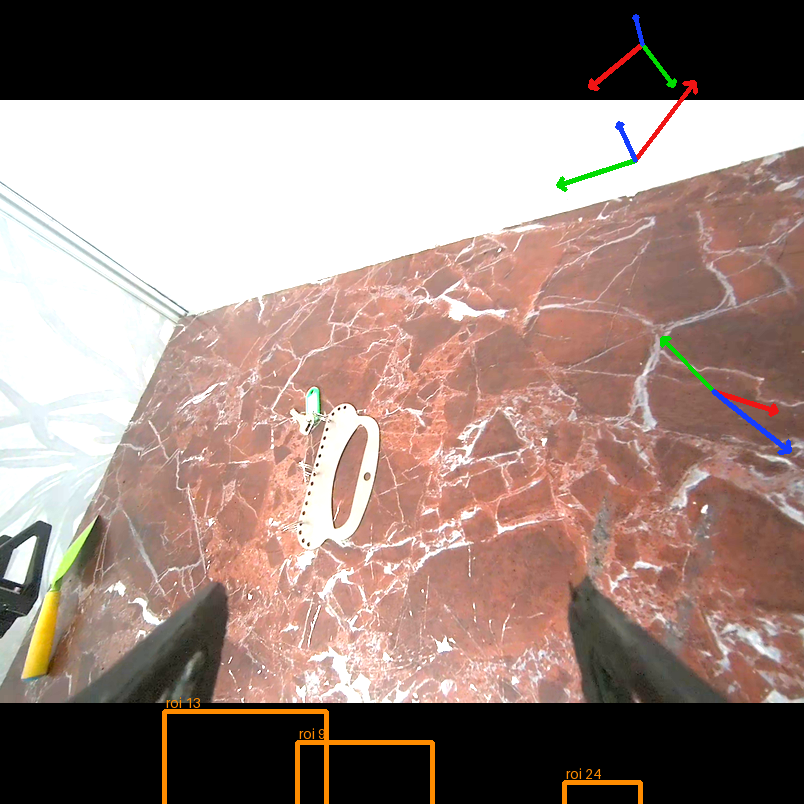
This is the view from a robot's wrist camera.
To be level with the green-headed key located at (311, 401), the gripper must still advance 32.4 cm.
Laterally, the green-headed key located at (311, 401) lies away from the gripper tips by 10.0 cm left.
